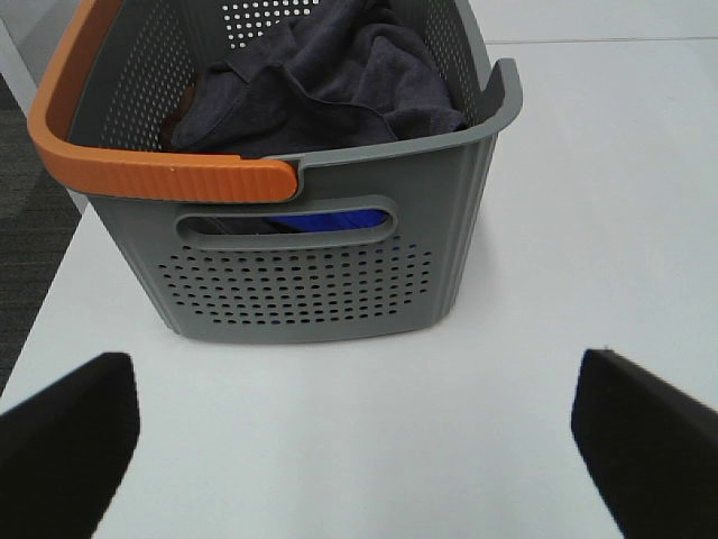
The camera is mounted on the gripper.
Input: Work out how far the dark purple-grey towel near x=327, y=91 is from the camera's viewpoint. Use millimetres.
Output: 502 millimetres
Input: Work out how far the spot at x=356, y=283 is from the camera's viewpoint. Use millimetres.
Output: 357 millimetres
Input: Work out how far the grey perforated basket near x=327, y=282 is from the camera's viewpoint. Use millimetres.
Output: 353 millimetres
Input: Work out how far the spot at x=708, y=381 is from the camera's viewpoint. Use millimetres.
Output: 392 millimetres
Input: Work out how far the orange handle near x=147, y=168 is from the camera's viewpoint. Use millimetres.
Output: 264 millimetres
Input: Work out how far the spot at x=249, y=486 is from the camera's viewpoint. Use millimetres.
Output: 351 millimetres
